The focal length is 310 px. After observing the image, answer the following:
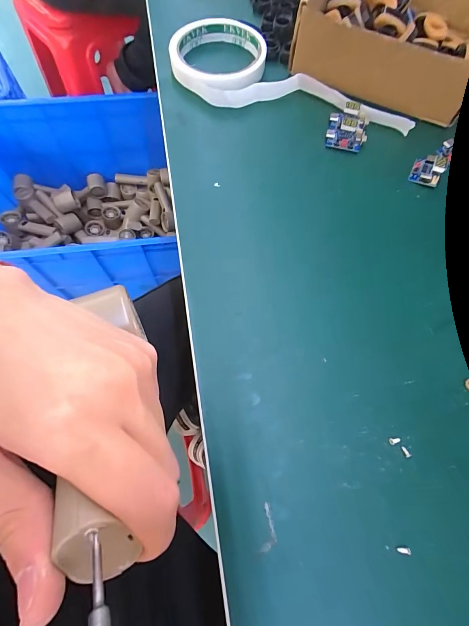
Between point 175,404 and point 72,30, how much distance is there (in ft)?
3.12

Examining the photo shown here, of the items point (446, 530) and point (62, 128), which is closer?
point (446, 530)

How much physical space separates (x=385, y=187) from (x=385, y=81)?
0.10 metres

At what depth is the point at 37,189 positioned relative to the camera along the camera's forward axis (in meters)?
0.95

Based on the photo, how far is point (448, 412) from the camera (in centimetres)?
19.6

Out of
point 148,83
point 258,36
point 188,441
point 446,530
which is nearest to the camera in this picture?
point 446,530

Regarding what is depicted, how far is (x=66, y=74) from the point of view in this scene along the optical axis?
902mm

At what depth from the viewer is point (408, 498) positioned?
17.8 cm

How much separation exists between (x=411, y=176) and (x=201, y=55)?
0.25 metres

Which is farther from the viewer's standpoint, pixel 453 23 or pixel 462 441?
pixel 453 23

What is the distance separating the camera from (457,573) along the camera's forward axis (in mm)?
167

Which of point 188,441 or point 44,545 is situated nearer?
point 44,545

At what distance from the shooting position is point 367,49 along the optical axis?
261 mm

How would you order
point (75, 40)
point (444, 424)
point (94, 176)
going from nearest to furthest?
point (444, 424) → point (75, 40) → point (94, 176)

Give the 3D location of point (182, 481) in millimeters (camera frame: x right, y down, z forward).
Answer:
(-104, 336, 631)

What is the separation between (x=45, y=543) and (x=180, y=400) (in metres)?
0.33

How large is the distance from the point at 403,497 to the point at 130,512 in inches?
6.12

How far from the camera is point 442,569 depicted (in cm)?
16.7

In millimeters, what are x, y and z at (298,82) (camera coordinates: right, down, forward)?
(59, -211, 288)

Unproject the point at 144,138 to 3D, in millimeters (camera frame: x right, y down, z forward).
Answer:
(-262, -506, 916)

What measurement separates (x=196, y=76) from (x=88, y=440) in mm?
314

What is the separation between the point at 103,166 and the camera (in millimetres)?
977

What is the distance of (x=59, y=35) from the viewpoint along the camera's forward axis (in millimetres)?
785
